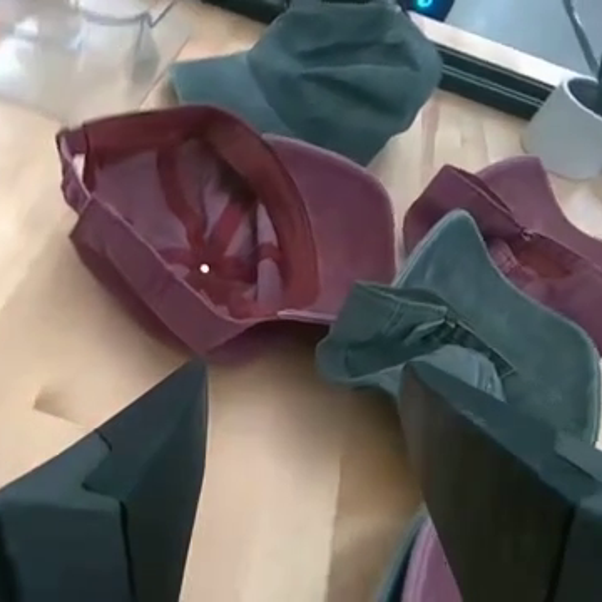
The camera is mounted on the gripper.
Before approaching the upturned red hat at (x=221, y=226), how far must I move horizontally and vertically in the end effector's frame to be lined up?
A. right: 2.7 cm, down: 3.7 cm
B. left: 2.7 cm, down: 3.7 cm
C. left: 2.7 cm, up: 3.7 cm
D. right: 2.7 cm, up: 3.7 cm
B. left: 2.7 cm, down: 3.7 cm
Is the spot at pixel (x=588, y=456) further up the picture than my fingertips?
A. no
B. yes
A. no
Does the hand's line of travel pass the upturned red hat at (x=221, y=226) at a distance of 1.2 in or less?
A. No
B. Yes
A. No
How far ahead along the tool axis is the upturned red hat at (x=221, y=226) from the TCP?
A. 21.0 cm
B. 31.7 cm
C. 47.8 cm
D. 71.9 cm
B. 31.7 cm
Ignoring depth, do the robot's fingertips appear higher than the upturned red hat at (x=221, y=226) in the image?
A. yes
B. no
B. no
